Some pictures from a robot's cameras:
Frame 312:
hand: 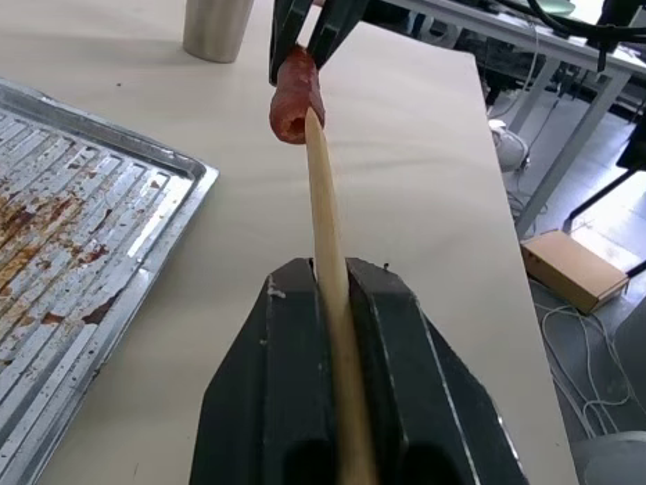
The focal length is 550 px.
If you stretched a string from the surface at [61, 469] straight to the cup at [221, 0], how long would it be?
around 37.2 centimetres
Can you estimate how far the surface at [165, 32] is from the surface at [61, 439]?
around 41.1 centimetres
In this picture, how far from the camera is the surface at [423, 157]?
around 41.3 centimetres
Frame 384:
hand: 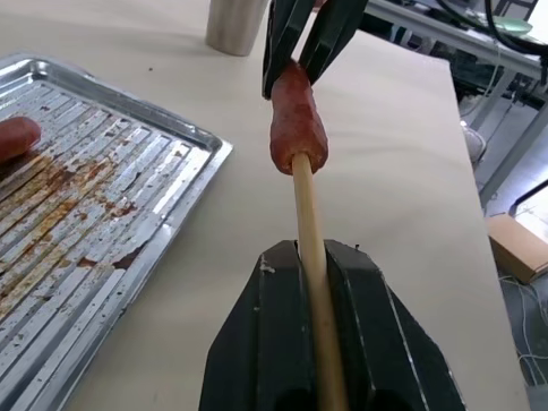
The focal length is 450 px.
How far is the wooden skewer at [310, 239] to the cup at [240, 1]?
around 37.6 centimetres
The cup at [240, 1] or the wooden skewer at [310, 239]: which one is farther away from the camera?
the cup
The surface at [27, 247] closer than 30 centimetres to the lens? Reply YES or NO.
YES
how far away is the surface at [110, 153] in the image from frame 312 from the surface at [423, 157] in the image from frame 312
around 23.0 centimetres
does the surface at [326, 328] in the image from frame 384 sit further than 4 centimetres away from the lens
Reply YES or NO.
YES
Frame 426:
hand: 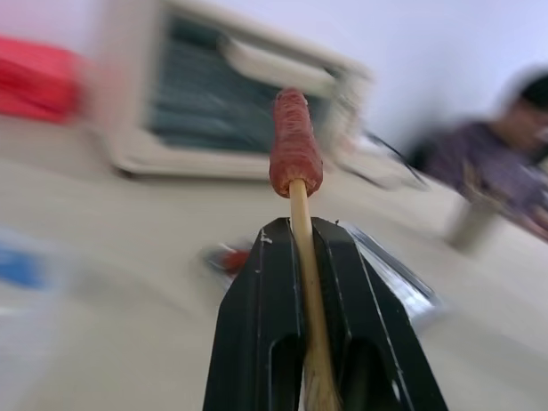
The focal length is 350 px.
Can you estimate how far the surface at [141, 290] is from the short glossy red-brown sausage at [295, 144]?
around 16.7 centimetres
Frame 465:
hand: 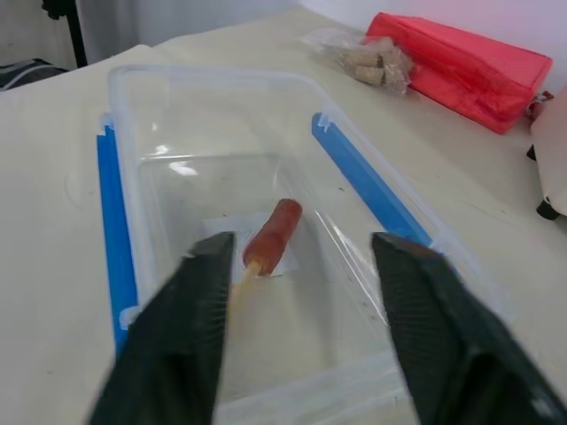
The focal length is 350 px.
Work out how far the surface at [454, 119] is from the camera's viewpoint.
around 44.8 centimetres
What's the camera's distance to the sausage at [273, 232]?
around 20.7 centimetres
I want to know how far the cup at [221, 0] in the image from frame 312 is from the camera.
around 42.0 centimetres
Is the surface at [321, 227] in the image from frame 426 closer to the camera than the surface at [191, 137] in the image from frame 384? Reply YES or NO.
YES
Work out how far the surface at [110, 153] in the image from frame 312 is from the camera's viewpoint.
around 27.4 centimetres
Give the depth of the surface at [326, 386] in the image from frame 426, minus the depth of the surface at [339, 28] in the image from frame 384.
-11.4 centimetres
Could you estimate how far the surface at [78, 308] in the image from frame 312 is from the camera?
around 18.7 centimetres
